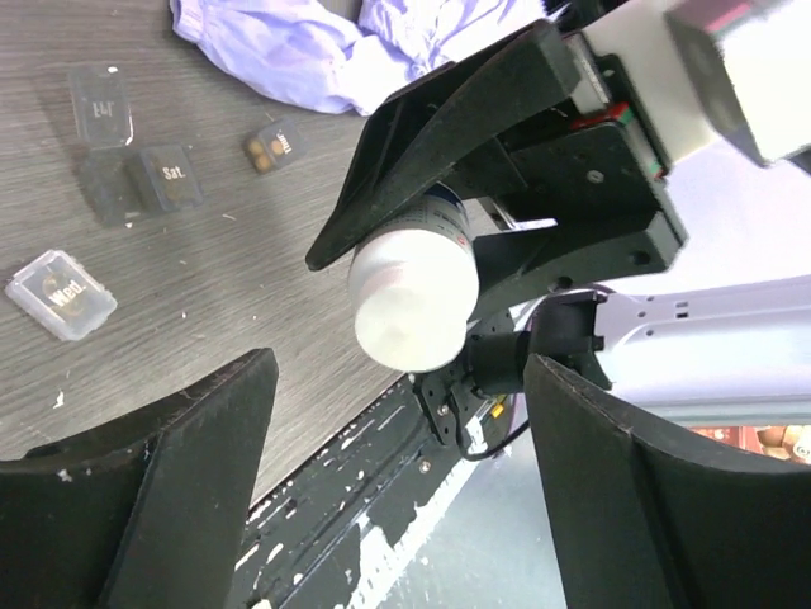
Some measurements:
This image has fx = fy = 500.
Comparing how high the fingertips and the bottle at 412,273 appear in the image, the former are lower.
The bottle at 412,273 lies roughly 3 cm from the fingertips.
